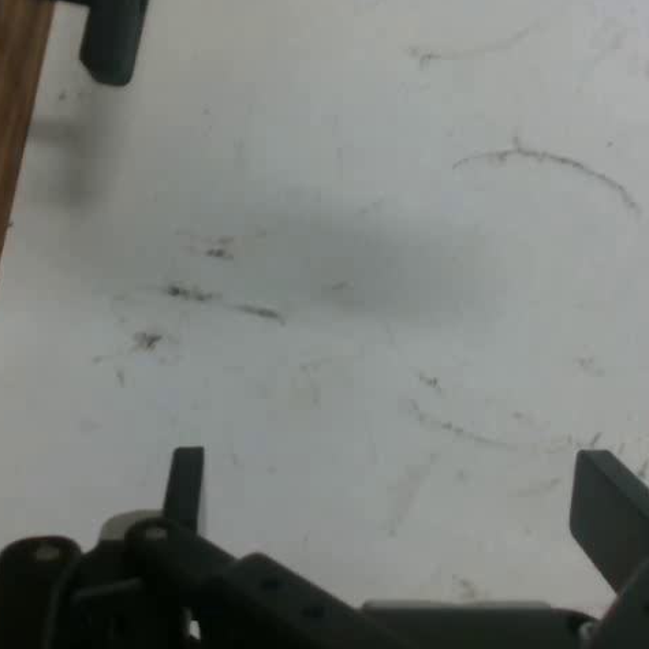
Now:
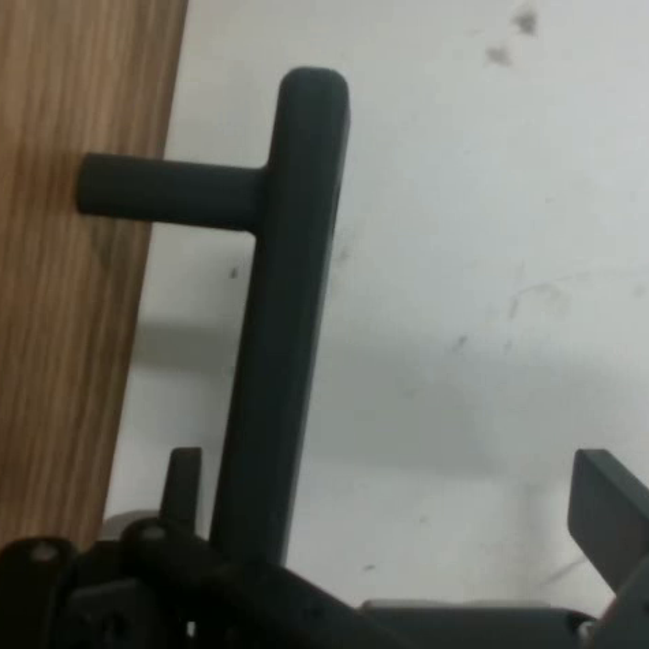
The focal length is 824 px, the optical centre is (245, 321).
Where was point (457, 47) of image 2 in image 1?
out of view
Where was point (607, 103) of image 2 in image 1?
out of view
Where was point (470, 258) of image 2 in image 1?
out of view
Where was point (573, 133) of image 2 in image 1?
out of view
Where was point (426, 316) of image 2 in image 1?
out of view
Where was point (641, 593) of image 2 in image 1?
on the gripper
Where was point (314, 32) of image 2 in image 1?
out of view
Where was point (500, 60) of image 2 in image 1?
out of view
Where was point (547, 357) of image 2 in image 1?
out of view
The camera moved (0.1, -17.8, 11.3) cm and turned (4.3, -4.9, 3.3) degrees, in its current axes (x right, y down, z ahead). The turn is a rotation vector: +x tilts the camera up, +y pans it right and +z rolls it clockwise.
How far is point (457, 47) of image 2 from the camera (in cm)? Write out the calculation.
Same point in image 1: out of view, so can't triangulate
Depth by eye ≈ 23.8 cm
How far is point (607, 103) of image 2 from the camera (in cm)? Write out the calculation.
Same point in image 1: out of view, so can't triangulate
Depth by eye ≈ 22.8 cm
